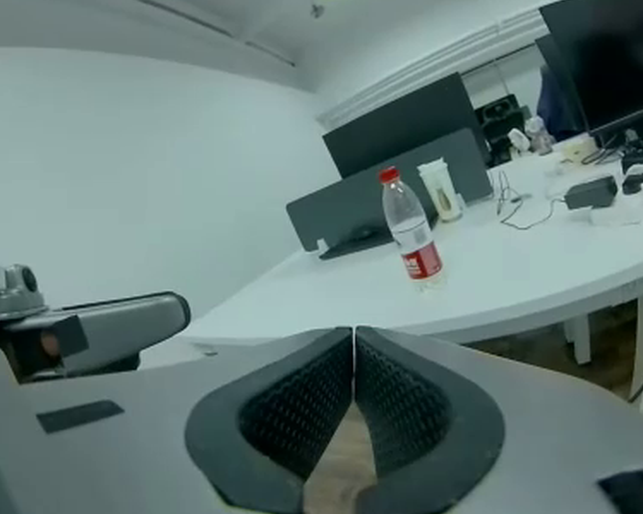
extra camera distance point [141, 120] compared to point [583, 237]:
1.121 metres
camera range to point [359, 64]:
2.813 metres
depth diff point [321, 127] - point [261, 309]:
2.466 metres
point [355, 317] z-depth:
0.486 metres
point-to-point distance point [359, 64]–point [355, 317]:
3.545 metres
